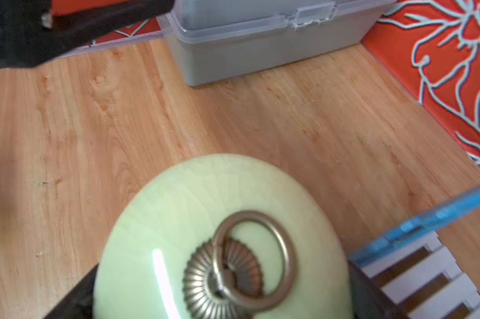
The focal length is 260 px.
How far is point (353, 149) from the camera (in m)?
0.43
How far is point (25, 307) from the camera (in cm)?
27.0
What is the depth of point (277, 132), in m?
0.43
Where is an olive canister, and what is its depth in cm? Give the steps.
Location: (222, 206)
Edges: (101, 259), (346, 259)
Apparent size = 346 - 101 = 245 px
True size ≈ 7.3 cm
Distance = focal length · true size / apparent size = 260 · 7.3 / 245 = 7.7 cm
